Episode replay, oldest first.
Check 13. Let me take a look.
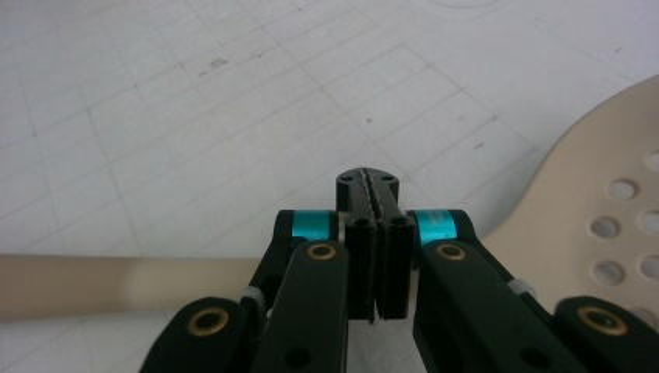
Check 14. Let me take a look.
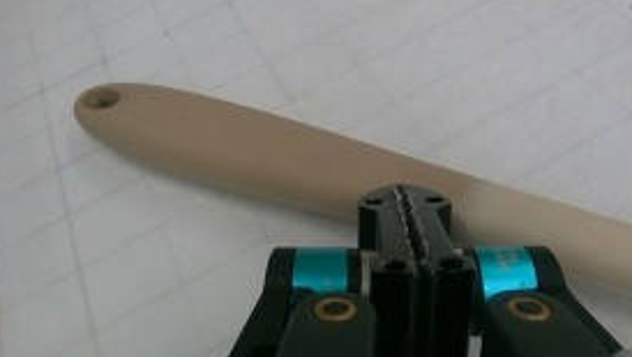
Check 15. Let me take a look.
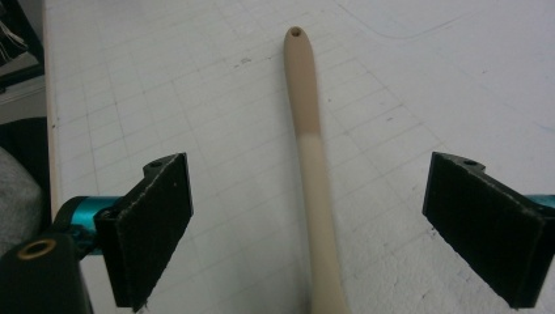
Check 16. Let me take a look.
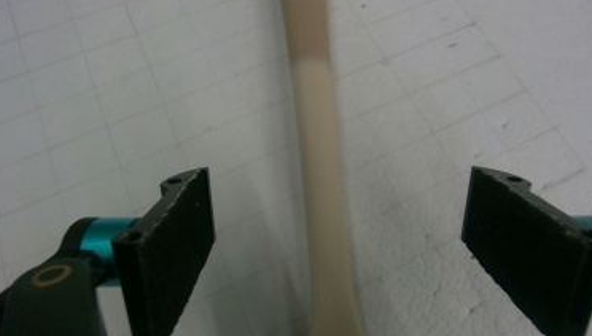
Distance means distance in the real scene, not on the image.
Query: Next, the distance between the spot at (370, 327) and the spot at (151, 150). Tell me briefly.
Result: They're about 104 mm apart.
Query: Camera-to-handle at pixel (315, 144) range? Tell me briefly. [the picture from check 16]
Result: 137 mm or so.
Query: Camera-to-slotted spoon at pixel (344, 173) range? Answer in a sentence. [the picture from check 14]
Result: The camera is 107 mm from the slotted spoon at pixel (344, 173).
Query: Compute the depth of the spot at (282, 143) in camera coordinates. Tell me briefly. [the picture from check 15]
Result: Maybe 194 mm.
